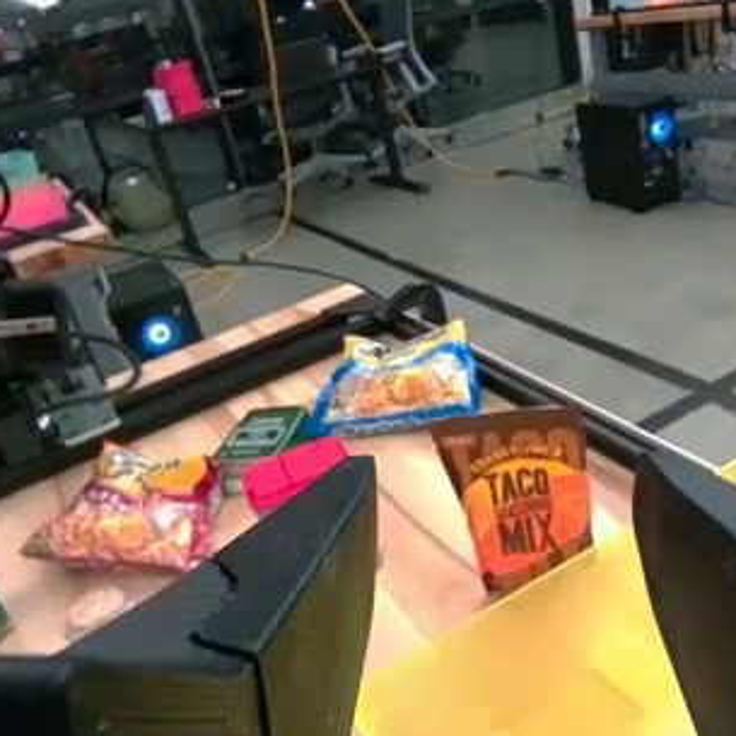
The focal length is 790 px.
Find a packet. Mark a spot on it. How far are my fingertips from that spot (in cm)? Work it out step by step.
Where the fingertips would meet: pixel (522, 497), depth ~ 10.9 cm
Packet: pixel (512, 452), depth ~ 41.2 cm
Ahead = object depth - fingertip depth = 41.2 - 10.9 = 30.3 cm
Right of the fingertips ~ 2.4 cm
Down from the fingertips ~ 2.8 cm
Straight-line distance = sqrt(ahead**2 + right**2 + down**2) = sqrt(30.3**2 + 2.4**2 + 2.8**2) = 30.5 cm
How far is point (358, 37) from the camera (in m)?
4.829
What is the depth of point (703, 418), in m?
2.093
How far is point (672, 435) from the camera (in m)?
2.054
